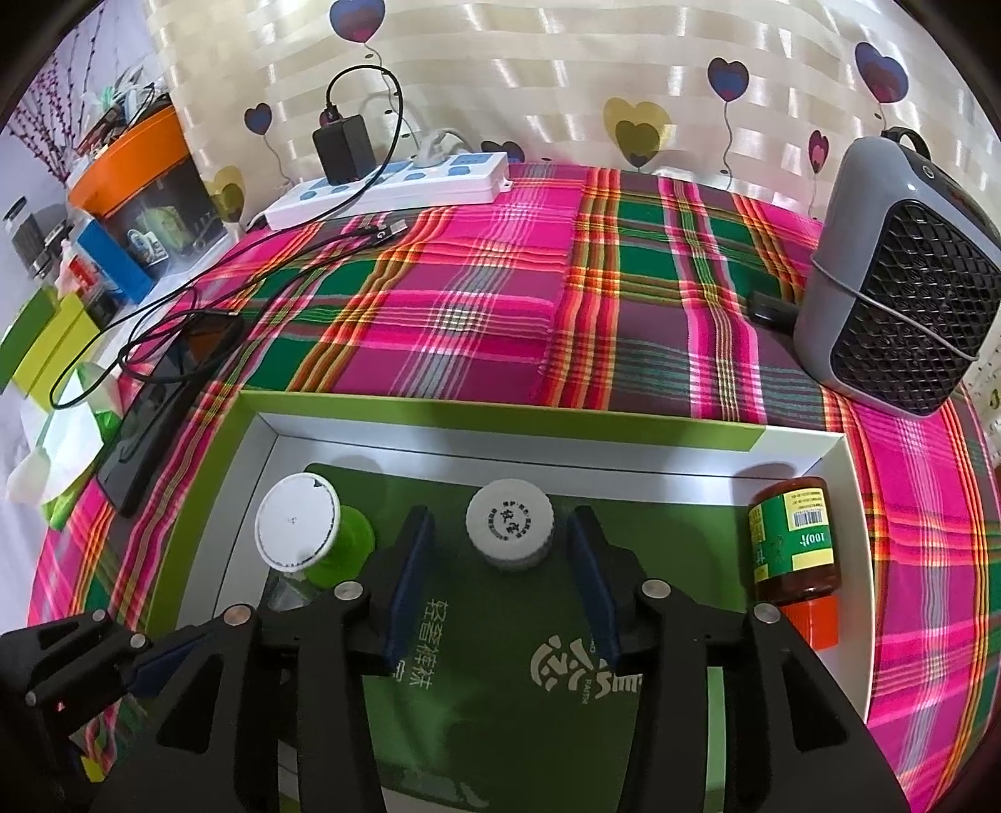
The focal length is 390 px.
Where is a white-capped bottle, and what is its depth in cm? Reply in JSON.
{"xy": [510, 524], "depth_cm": 11.2}
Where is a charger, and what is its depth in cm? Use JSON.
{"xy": [344, 151], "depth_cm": 27.3}
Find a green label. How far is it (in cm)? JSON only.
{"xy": [791, 541], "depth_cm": 8.6}
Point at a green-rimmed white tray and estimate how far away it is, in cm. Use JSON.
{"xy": [500, 441], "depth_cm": 13.3}
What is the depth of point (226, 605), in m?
0.12
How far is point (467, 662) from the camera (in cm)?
10.5
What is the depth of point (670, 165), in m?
0.29
